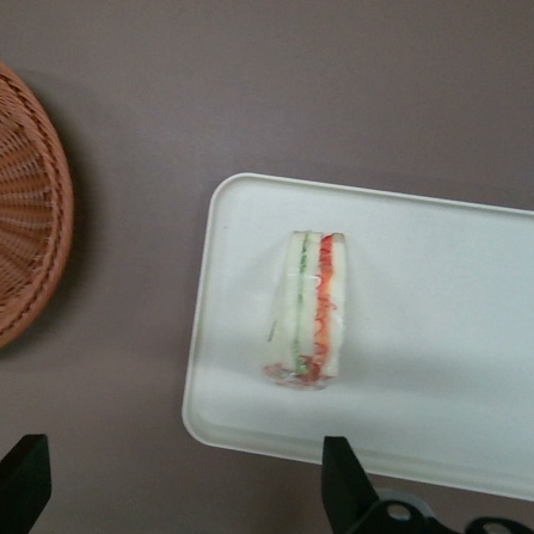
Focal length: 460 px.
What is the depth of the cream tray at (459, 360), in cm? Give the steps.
Actual span ≈ 26.6 cm
Opposite edges: (382, 474), (420, 197)
Apparent span = √((420 - 382)² + (474 - 197)²) = 280 px
Depth = focal length · actual span / apparent span = 460 · 26.6 / 280 = 43.7 cm
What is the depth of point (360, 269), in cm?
43.3
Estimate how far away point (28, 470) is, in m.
0.132
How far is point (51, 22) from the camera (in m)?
0.433
